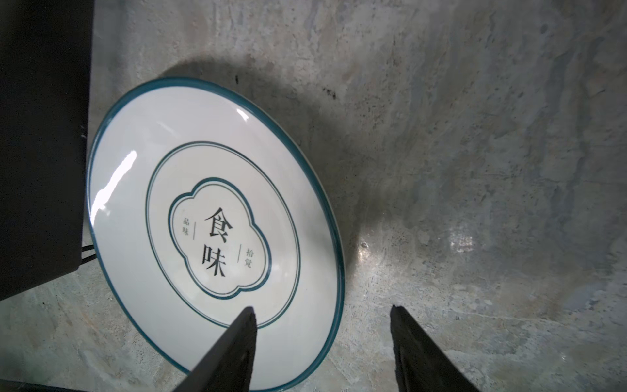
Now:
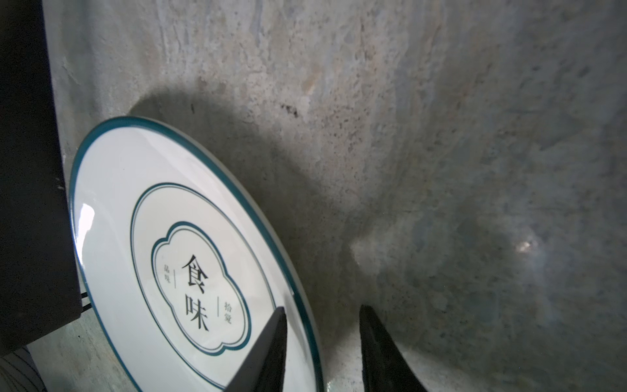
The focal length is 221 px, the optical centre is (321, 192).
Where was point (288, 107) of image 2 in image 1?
[328, 90]
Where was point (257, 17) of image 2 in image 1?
[311, 16]
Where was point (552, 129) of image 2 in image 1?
[502, 126]
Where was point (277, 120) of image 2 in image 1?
[317, 99]
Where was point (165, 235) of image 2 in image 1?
[190, 190]
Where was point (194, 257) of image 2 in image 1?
[221, 209]
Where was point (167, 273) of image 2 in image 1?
[185, 226]
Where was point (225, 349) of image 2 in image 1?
[240, 291]
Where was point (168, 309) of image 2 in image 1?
[181, 260]
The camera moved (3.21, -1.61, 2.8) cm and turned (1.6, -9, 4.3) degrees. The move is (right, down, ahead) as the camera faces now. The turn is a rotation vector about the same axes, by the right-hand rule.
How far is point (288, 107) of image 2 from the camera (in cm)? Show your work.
Same point in image 1: (328, 90)
Lens distortion: small
With the camera's turn undone = (328, 90) rotated by (-1.6, 9, -4.3) degrees = (355, 94)
Disparity in x = 355 - 288 = 67 px
Pixels from centre = 355 - 321 = 34 px
Depth = (focal length * move right - pixels from centre * move ahead) / disparity = (221 * 3.21 - 34 * 2.8) / 67 = (709.41 - 95.2) / 67 = 614.21 / 67 = 9.2 cm
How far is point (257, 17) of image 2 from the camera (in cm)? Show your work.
Same point in image 1: (311, 16)
Lens distortion: small, but non-square pixels can throw off triangulation
Depth by eye ≈ 8.8 cm
